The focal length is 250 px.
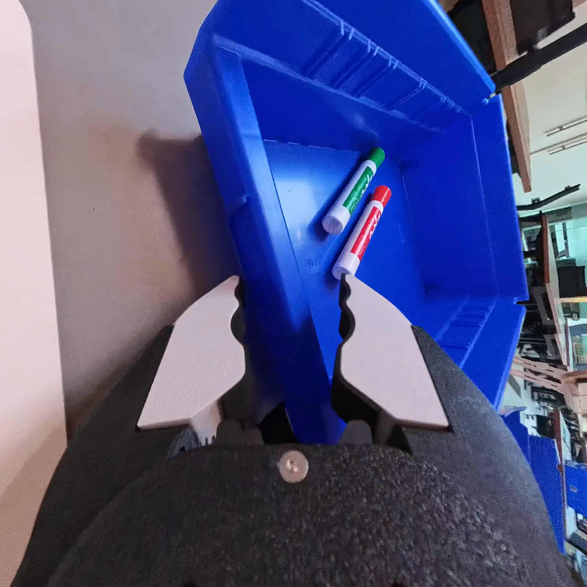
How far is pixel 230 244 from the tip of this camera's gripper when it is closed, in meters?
0.044

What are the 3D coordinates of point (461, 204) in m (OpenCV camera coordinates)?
(0.195, -0.103, 0.286)

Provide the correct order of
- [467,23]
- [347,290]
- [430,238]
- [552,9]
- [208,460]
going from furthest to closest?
1. [552,9]
2. [467,23]
3. [430,238]
4. [347,290]
5. [208,460]

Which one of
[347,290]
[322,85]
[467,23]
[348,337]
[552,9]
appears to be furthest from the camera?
[552,9]

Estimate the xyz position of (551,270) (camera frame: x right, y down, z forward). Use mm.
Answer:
(2500, -223, 2382)

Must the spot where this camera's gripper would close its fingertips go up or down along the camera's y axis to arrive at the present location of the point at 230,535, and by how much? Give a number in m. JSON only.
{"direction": "down", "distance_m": 0.049}

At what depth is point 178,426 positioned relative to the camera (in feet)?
0.199

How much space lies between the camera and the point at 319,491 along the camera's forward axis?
0.046 m

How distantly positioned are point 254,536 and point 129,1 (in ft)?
0.713

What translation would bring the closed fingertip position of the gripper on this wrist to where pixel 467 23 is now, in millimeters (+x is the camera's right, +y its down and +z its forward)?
(787, -1214, 969)

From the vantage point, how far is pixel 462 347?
19.9 cm

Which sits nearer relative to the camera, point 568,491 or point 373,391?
point 373,391

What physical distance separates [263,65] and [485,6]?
60.41 inches

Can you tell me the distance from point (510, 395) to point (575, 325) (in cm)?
479.1

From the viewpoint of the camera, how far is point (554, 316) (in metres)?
2.465

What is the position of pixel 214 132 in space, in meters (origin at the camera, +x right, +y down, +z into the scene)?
(-0.035, -0.071, 0.109)

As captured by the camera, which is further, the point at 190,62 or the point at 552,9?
the point at 552,9

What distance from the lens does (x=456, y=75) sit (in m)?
0.178

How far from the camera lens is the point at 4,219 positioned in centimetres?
9.0

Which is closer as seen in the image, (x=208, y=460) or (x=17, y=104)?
(x=208, y=460)

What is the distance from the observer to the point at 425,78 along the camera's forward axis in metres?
0.167

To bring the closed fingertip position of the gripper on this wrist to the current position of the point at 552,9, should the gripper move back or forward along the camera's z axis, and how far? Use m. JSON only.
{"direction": "forward", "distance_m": 1.384}

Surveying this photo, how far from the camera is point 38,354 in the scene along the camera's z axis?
0.093 metres

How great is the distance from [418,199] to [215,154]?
0.931ft

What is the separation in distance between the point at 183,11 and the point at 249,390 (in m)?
0.209

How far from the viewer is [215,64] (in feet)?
0.315

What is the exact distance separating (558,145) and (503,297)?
5520mm
